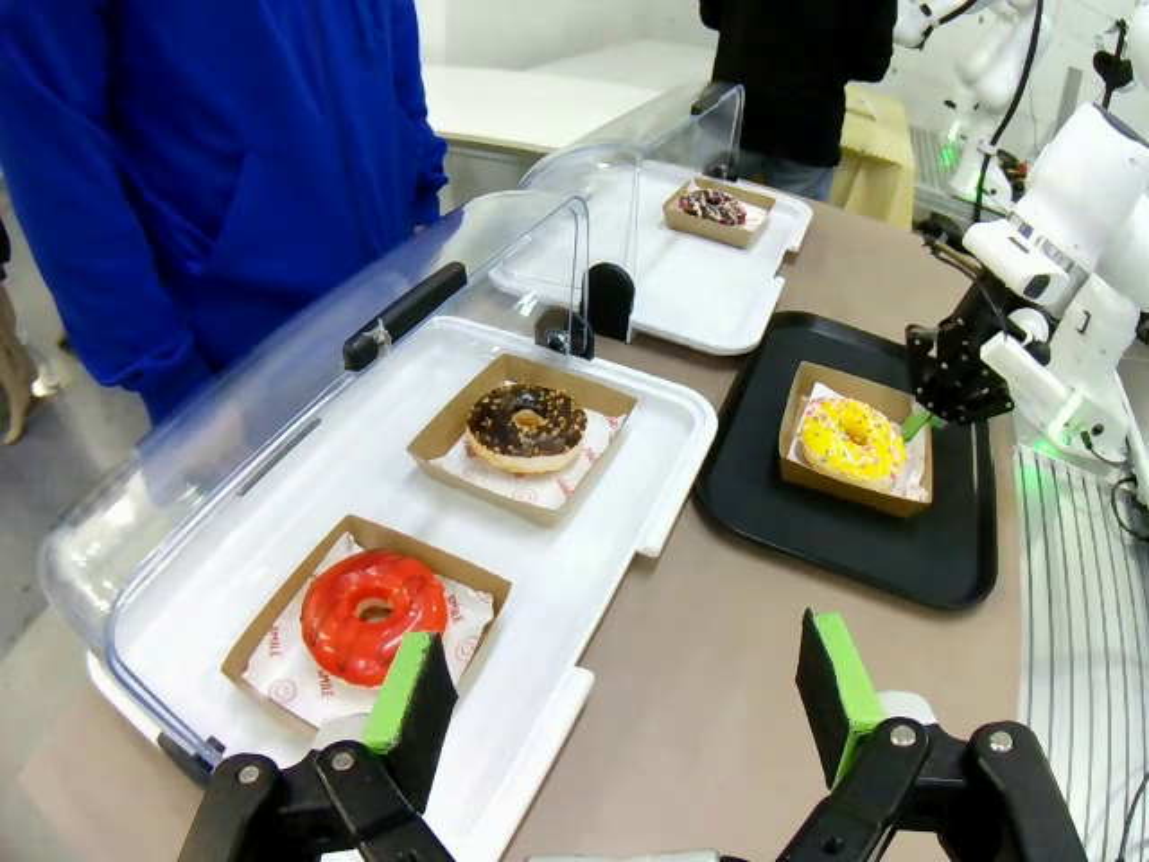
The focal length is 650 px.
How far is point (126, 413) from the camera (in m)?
1.614
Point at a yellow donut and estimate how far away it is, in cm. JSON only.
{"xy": [851, 444], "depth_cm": 51.5}
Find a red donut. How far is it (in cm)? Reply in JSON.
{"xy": [349, 636], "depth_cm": 35.7}
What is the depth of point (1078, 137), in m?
0.352
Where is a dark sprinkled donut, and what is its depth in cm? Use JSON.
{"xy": [521, 421], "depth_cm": 50.5}
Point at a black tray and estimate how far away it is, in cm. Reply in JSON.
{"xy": [936, 557], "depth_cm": 46.3}
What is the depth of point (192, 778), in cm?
27.5
